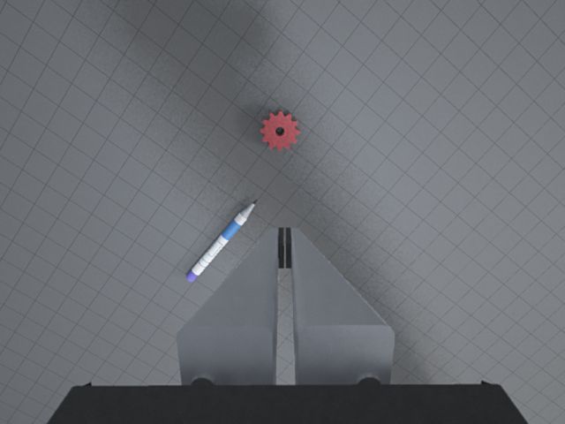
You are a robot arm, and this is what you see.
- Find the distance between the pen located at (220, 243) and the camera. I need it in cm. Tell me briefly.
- Looks like 42.9 cm.
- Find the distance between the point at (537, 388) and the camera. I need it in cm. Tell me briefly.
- Looks like 51.9 cm.
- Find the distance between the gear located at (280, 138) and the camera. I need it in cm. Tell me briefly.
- Looks like 39.0 cm.
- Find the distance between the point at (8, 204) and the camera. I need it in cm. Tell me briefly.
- Looks like 42.0 cm.
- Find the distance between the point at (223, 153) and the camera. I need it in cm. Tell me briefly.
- Looks like 40.8 cm.
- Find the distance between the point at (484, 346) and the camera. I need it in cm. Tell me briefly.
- Looks like 49.5 cm.
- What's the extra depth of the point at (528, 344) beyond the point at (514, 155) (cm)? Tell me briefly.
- I'd say 8.0 cm.
